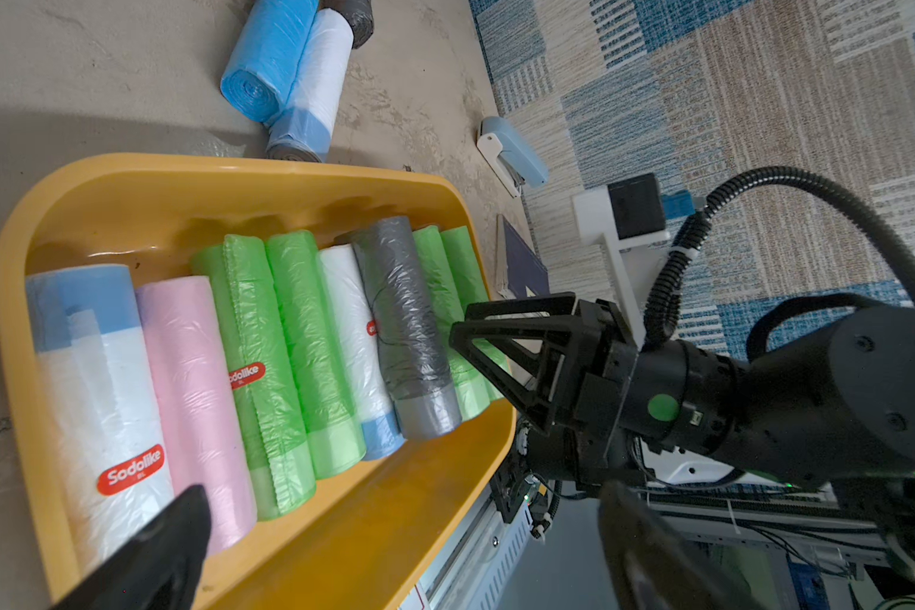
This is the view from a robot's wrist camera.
With the origin at the green roll located at (237, 269) and x increasing to the right in the image, is the grey plastic roll located at (411, 353)'s x coordinate negative or positive?
positive

Would you disagree or agree with calling it a mistake to say the white roll located at (344, 279) is right of the gripper from the camera's view?
agree

Starting at the green roll located at (237, 269) in the picture, which horizontal direction leads toward the grey plastic roll located at (411, 353), right or left?
right

